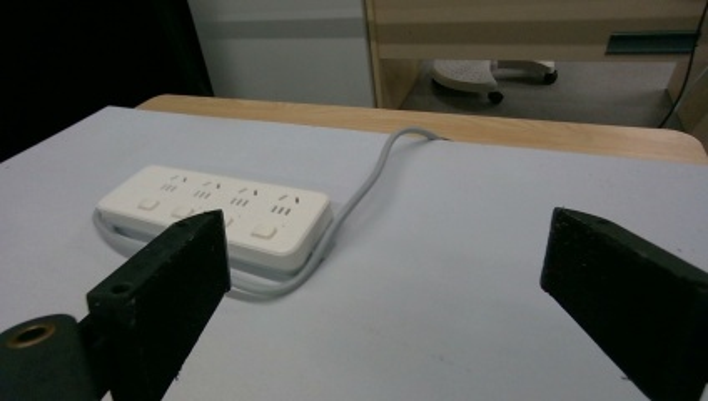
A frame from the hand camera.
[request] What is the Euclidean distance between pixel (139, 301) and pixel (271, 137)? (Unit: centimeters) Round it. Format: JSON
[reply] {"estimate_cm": 40}
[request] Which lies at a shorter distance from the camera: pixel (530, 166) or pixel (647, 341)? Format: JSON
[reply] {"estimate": "pixel (647, 341)"}
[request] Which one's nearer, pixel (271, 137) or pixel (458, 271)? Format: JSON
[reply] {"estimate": "pixel (458, 271)"}
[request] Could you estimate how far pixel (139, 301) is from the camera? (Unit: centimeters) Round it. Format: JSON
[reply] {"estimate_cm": 6}
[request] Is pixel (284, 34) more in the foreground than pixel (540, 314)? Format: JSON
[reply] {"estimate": false}
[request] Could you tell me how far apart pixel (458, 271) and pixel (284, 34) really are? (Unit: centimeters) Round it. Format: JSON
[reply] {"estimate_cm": 146}
